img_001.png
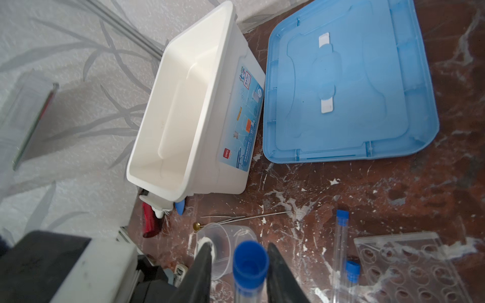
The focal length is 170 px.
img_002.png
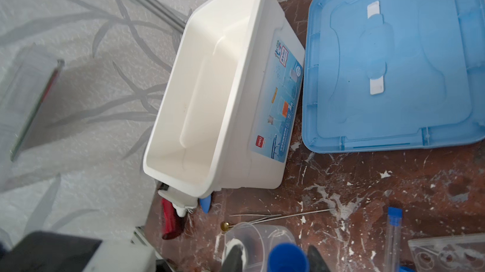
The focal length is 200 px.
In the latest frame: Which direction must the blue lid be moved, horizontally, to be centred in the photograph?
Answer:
left
